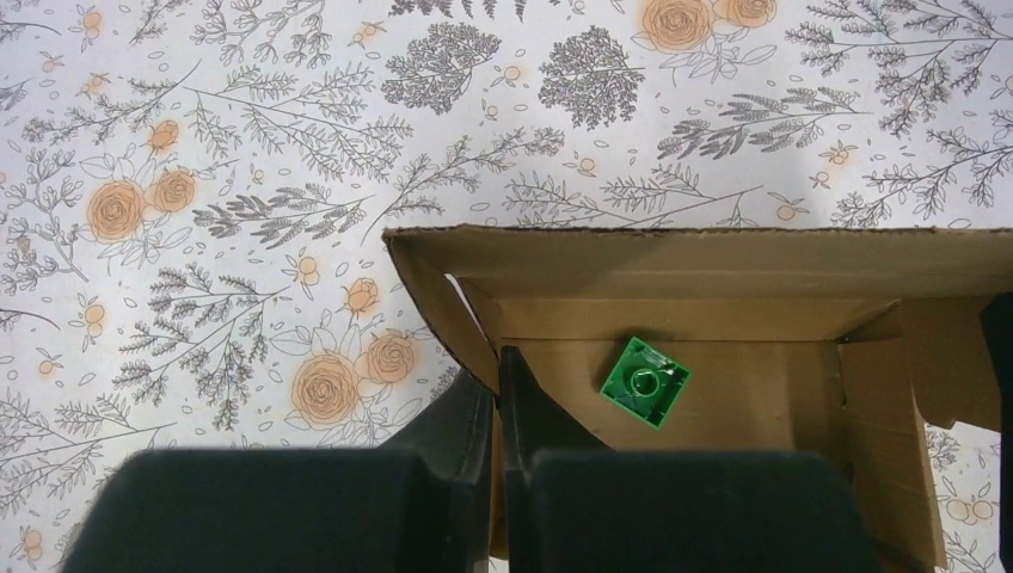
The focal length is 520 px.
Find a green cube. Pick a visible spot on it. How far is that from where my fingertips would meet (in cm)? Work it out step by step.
Where the fingertips would meet: at (501, 356), depth ≈ 14.9 cm
Green cube: at (645, 382), depth ≈ 25.1 cm
Ahead = object depth - fingertip depth = 25.1 - 14.9 = 10.2 cm
Right of the fingertips ≈ 6.9 cm
Down from the fingertips ≈ 2.6 cm
Total distance = √(ahead² + right² + down²) = √(10.2² + 6.9² + 2.6²) = 12.6 cm
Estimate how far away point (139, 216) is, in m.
0.32
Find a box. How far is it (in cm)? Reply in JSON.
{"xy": [817, 321], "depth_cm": 23.2}
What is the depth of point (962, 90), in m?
0.27
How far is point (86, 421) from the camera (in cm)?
29.9
